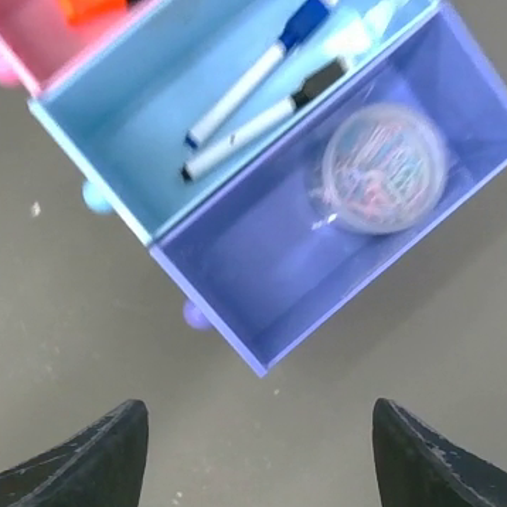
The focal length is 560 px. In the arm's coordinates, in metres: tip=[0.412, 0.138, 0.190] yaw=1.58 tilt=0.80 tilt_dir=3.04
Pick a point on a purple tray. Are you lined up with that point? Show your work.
Purple tray: pixel (268, 271)
Going straight down, the gripper lands at: (228, 350)
Gap right in the picture ≈ 0.022 m
Gap up in the picture ≈ 0.045 m
Picture right, in the arm's axes = (cos(yaw), sin(yaw)) = (cos(1.58), sin(1.58)) = (-0.009, 1.000)
Picture up, in the arm's axes = (-sin(yaw), cos(yaw)) = (-1.000, -0.009)
Move = gap right · picture right + gap up · picture up = 0.022 · (-0.009, 1.000) + 0.045 · (-1.000, -0.009) = (-0.045, 0.022) m
New position = tip + move = (0.412, 0.138) + (-0.045, 0.022) = (0.367, 0.160) m
Length of the move = √((-0.045)² + 0.022²) = 0.050 m
Lined up (within 0.02 m)? 0.050 ≥ 0.02, so no
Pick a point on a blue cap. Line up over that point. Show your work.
Blue cap: pixel (299, 33)
Going straight down, the gripper lands at: (228, 350)
Gap right in the picture ≈ 0.037 m
Gap up in the picture ≈ 0.172 m
Picture right, in the arm's axes = (cos(yaw), sin(yaw)) = (cos(1.58), sin(1.58)) = (-0.009, 1.000)
Picture up, in the arm's axes = (-sin(yaw), cos(yaw)) = (-1.000, -0.009)
Move = gap right · picture right + gap up · picture up = 0.037 · (-0.009, 1.000) + 0.172 · (-1.000, -0.009) = (-0.172, 0.035) m
New position = tip + move = (0.412, 0.138) + (-0.172, 0.035) = (0.240, 0.173) m
Length of the move = √((-0.172)² + 0.035²) = 0.176 m
Lined up before moving (within 0.02 m)? 0.176 ≥ 0.02, so no
